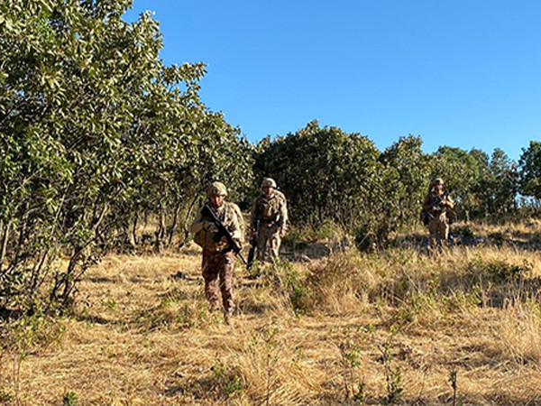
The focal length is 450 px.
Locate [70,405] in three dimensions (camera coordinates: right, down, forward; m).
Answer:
(-1.24, 1.26, 2.71)

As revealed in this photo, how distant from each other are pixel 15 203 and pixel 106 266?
5.08 meters

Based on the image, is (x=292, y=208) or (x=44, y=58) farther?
(x=292, y=208)

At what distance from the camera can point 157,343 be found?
4.22 meters

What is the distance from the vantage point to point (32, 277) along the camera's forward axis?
5040mm

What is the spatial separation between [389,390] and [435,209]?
6714 mm

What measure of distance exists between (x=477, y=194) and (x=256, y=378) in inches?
1027

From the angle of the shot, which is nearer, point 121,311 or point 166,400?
point 166,400

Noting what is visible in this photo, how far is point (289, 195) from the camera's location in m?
15.1

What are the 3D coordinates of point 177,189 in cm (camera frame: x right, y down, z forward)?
(-249, -37, 1183)

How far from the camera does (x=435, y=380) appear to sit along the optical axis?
3.40 metres

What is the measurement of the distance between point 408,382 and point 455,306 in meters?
2.24

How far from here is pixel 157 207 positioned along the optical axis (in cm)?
1264

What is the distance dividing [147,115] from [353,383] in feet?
11.5

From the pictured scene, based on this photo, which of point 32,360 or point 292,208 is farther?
point 292,208

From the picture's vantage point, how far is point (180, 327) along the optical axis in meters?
4.71

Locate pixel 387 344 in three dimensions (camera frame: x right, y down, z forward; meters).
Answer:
(0.84, 1.02, 3.32)

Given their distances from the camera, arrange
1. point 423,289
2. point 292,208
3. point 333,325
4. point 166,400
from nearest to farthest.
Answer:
point 166,400, point 333,325, point 423,289, point 292,208

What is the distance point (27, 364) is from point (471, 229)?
12.6 m

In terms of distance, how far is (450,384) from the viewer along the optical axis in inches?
131

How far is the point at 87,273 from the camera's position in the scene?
8.19 metres

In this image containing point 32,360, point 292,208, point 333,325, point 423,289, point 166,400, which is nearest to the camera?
point 166,400

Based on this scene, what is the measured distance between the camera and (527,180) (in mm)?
24653
